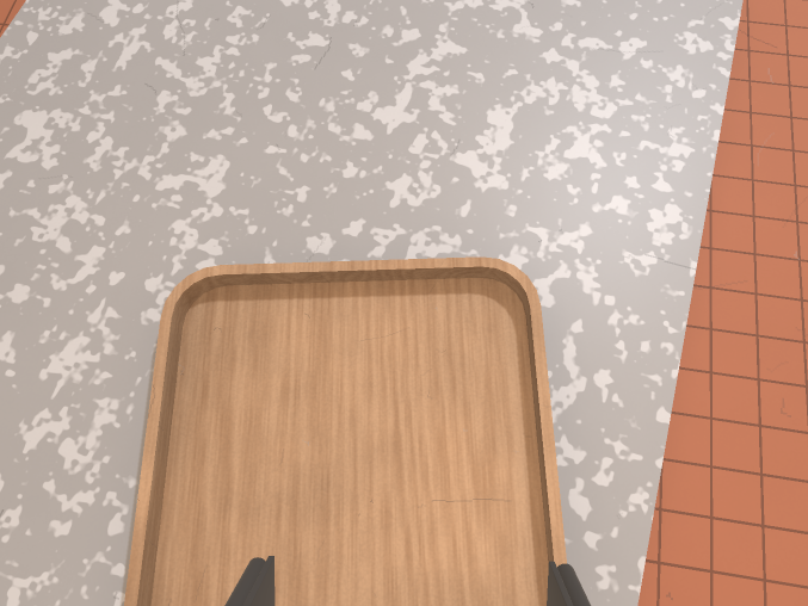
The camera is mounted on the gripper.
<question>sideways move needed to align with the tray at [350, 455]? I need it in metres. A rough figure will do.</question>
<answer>0.02 m to the left</answer>
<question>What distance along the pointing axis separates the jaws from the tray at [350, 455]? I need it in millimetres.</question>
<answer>about 42 mm</answer>
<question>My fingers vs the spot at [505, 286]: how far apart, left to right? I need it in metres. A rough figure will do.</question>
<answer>0.03 m to the right</answer>
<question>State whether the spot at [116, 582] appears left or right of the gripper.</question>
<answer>left</answer>
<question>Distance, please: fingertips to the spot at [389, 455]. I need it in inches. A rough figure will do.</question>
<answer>about 2 in</answer>
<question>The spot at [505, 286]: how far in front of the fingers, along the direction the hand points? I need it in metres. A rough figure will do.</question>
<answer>about 0.06 m</answer>
